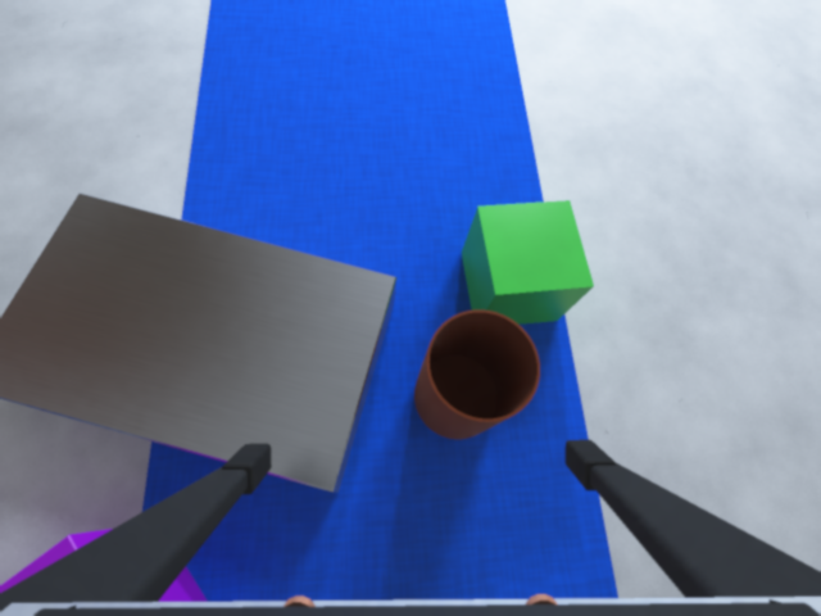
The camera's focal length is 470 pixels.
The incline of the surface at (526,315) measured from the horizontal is 90°.
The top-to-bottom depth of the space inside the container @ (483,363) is 7.0 centimetres.
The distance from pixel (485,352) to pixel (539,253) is 6.0 centimetres.
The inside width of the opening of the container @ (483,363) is 4.7 centimetres.
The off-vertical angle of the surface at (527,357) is 0°.
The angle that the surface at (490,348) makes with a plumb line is 0°.
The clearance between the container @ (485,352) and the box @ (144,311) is 2.5 centimetres.
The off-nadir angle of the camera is 22°.
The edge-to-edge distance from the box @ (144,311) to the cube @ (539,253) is 4.7 centimetres.
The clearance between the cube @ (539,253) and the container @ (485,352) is 1.9 centimetres.
